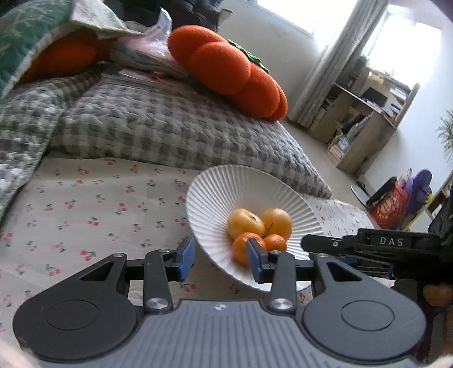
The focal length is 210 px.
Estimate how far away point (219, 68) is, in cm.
36.5
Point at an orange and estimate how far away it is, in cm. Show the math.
Pixel: (277, 221)
Edge pixels: (261, 219), (292, 227)
Apparent size = √((292 - 261)² + (227 - 219)²) = 32 px
True size ≈ 4.3 cm
Depth = focal length · true size / apparent size = 210 · 4.3 / 32 = 28.2 cm
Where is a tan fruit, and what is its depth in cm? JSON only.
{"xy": [241, 221], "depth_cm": 25.0}
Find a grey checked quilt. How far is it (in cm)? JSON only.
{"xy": [90, 117], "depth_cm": 26.4}
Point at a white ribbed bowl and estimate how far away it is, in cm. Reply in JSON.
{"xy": [222, 189], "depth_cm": 30.7}
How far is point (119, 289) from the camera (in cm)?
6.9
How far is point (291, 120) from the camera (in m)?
2.215
